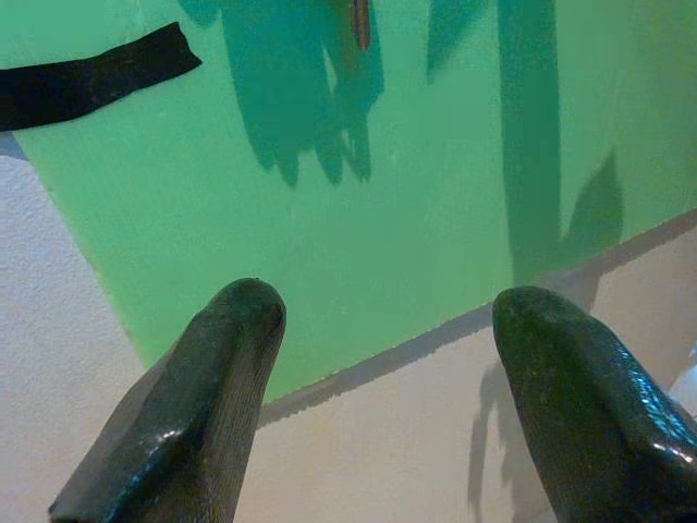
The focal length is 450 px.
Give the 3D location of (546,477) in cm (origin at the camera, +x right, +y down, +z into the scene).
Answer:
(3.5, 3.9, 8.0)

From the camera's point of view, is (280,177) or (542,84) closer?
(280,177)

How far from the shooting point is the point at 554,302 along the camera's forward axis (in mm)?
85

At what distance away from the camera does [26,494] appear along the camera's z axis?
215mm

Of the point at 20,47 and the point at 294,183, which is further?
the point at 294,183

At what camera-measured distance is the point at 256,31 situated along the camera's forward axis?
0.161 meters

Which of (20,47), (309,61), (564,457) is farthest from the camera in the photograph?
(309,61)

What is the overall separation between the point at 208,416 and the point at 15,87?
143 mm

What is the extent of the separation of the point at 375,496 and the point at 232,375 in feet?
1.143

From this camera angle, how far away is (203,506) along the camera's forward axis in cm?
6.4

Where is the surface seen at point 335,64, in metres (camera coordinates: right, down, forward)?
(-0.007, -0.081, 0.178)

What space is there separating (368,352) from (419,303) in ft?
0.140

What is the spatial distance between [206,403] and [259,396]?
31mm

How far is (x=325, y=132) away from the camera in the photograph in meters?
0.190

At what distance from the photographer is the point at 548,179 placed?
26.3cm

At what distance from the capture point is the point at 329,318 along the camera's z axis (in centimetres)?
24.0

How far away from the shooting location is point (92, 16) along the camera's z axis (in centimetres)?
14.1

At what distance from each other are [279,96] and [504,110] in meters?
0.121

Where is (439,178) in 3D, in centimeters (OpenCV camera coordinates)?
(4.5, -4.4, 22.8)

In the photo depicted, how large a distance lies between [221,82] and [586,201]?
0.239 metres

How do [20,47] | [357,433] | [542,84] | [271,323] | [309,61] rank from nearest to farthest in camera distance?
1. [271,323]
2. [20,47]
3. [309,61]
4. [542,84]
5. [357,433]

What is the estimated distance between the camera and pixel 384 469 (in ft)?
1.159
